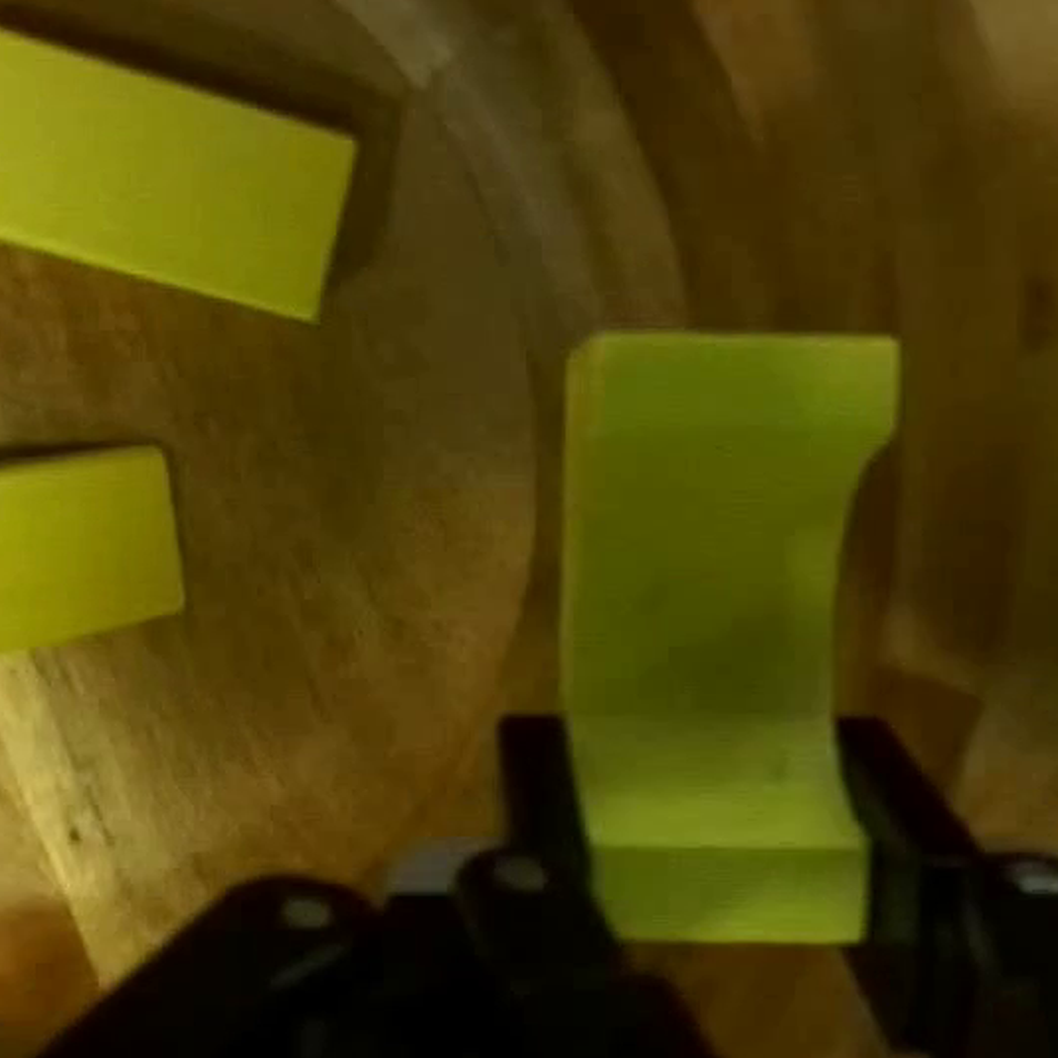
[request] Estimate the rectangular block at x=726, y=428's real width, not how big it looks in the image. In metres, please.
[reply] 0.03
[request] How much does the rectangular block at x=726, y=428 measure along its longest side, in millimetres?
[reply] 67
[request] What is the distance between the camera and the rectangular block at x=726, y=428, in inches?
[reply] 6
